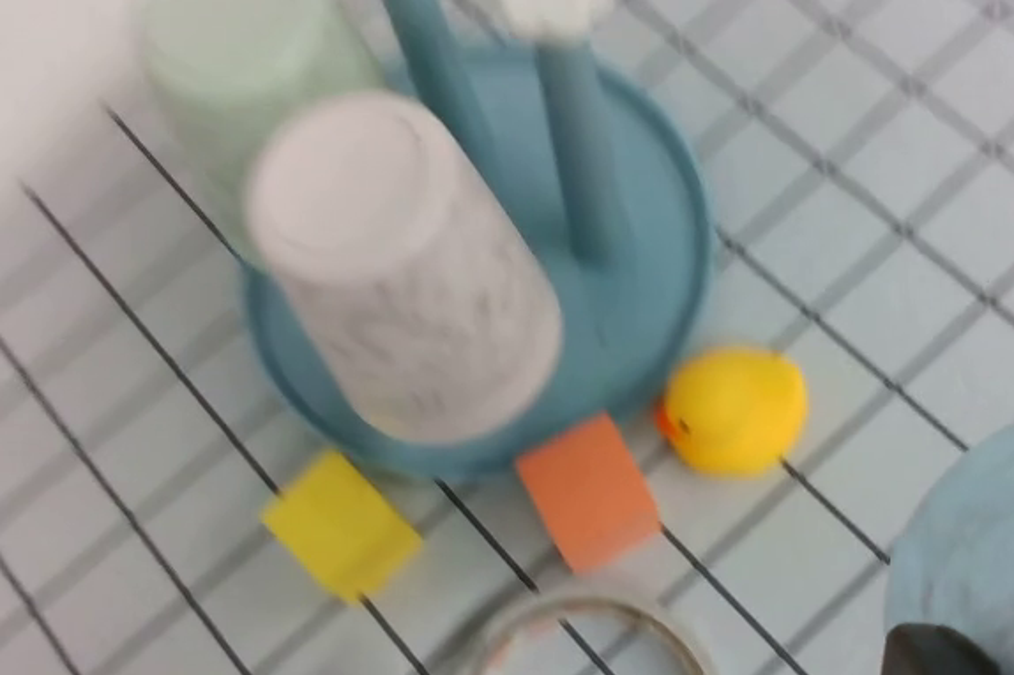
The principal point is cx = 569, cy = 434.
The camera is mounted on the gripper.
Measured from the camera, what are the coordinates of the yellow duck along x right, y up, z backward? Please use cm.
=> 5.7, 0.8, -37.0
